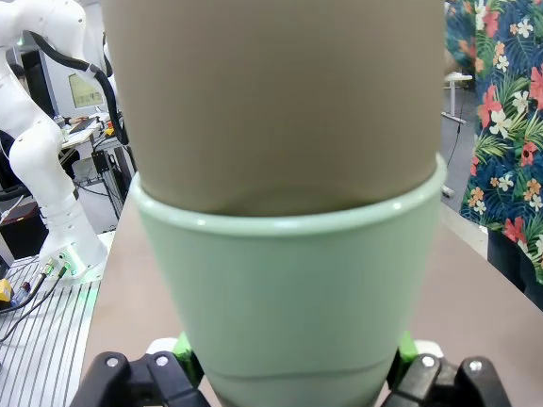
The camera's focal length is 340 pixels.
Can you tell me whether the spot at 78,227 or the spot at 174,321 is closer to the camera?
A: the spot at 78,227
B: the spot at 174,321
B: the spot at 174,321
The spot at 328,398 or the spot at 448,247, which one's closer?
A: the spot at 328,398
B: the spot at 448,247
A: the spot at 328,398
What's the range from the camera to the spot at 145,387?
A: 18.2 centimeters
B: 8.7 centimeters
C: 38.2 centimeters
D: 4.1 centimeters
B: 8.7 centimeters
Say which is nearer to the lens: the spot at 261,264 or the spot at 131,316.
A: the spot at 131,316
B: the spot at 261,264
B: the spot at 261,264
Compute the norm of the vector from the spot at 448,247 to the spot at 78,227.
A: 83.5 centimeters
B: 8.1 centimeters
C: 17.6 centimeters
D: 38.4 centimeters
A: 83.5 centimeters
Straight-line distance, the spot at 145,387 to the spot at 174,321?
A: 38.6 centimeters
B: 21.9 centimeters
A: 38.6 centimeters
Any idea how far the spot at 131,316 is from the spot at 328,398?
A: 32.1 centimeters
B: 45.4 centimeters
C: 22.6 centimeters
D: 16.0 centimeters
B: 45.4 centimeters
